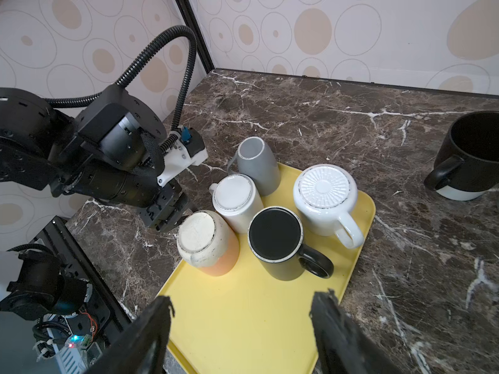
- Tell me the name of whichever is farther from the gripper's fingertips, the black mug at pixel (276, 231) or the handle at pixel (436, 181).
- the handle
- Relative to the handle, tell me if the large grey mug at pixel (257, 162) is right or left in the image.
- left
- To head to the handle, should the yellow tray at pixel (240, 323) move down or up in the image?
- up
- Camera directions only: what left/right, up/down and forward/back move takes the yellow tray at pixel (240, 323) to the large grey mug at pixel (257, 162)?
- right by 3.0 centimeters, then up by 24.5 centimeters, then forward by 4.2 centimeters
